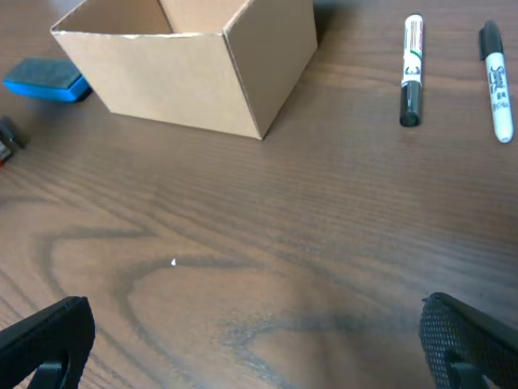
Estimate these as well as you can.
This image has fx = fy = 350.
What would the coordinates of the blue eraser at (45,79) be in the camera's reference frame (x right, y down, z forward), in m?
(-0.252, -0.139, 0.424)
